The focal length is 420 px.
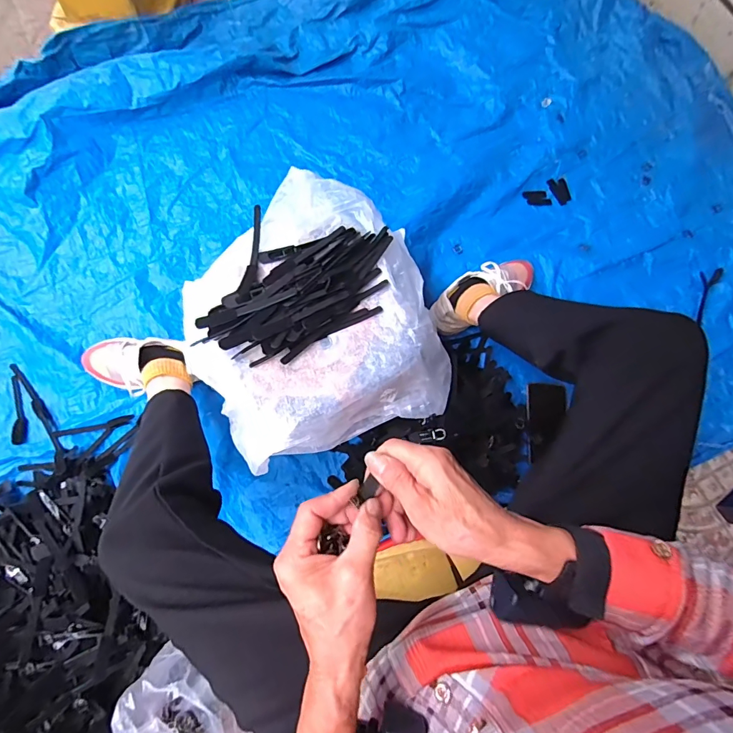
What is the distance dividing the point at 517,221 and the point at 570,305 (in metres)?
0.448

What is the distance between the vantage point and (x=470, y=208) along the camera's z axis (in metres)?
0.935

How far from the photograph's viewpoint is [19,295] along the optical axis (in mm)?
882

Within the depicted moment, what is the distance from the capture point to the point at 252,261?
2.013 feet

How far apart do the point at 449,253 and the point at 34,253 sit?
913 millimetres

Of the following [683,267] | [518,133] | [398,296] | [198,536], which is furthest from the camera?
[518,133]

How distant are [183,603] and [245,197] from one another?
32.35 inches

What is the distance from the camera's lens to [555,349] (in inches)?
21.27

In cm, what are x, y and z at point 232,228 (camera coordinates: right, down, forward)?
(-30.1, -30.9, 93.6)

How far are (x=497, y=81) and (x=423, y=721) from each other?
1245 millimetres

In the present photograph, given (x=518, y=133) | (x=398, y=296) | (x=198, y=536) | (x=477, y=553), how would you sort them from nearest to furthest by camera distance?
1. (x=477, y=553)
2. (x=198, y=536)
3. (x=398, y=296)
4. (x=518, y=133)

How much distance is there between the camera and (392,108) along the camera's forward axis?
1.020 meters

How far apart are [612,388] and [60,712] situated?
2.961 feet

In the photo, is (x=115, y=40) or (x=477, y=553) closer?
(x=477, y=553)

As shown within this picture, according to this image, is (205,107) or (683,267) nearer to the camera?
(683,267)

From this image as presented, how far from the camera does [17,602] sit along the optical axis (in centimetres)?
64.0

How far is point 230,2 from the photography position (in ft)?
3.641

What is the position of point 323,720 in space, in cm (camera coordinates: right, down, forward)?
(-2.7, 22.5, 26.5)

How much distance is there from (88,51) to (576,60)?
47.51 inches

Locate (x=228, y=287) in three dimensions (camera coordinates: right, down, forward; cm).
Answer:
(-20.4, -11.7, 61.9)

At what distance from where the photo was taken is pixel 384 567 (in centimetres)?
49.4

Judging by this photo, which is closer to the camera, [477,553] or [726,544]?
[477,553]

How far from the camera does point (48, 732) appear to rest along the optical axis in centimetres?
61.6
